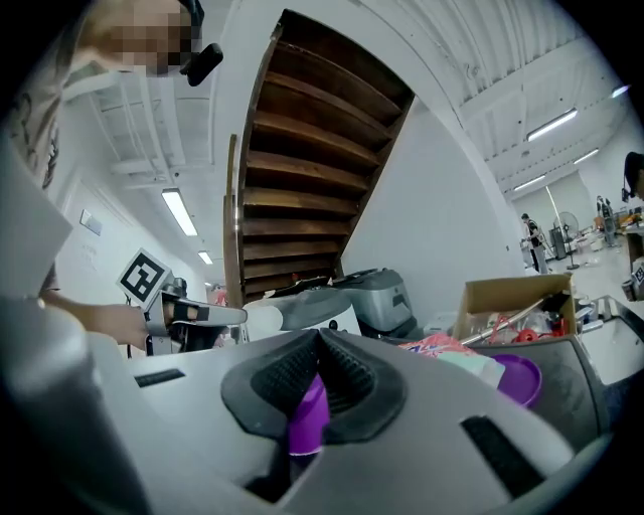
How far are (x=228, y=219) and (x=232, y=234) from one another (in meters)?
0.19

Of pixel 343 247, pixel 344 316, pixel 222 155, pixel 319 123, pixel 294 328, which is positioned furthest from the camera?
pixel 343 247

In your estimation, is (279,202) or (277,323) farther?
(279,202)

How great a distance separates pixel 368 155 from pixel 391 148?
257 millimetres

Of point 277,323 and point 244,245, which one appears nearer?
point 277,323

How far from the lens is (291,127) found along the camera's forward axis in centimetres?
83.0

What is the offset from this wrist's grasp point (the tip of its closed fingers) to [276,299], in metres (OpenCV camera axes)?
(-0.216, 0.156, 0.578)

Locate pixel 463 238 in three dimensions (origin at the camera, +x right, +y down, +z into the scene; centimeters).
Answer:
(102.6, -11.9, 87.6)

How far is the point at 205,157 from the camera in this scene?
47.18 inches

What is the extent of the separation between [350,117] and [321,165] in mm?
457

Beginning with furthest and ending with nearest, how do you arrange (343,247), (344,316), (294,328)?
1. (343,247)
2. (344,316)
3. (294,328)

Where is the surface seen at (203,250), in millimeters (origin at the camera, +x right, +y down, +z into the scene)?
(-2851, -98, 3067)

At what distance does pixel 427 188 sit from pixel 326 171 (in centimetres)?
85.6

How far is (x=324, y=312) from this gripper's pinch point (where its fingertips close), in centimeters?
53.3

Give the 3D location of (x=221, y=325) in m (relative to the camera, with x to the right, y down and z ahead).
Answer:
(-0.148, 0.103, 0.186)

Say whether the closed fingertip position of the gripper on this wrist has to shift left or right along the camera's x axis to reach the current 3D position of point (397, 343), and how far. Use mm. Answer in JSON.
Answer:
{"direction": "right", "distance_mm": 255}

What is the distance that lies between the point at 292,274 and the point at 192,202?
6.038ft

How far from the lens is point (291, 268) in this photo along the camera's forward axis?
1793 mm

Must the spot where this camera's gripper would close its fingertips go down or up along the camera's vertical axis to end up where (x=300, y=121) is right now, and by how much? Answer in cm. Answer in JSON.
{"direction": "up", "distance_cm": 102.8}

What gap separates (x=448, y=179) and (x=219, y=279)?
506.0 cm

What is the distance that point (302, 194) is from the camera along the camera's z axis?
1.29m

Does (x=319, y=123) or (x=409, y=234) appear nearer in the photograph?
(x=319, y=123)

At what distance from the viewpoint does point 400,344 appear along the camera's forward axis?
1.368ft

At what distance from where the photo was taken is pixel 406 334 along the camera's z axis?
977mm

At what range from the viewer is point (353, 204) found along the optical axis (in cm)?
162.2

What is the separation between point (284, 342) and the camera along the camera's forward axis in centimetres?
8.1

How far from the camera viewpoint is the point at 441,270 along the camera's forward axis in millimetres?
1019
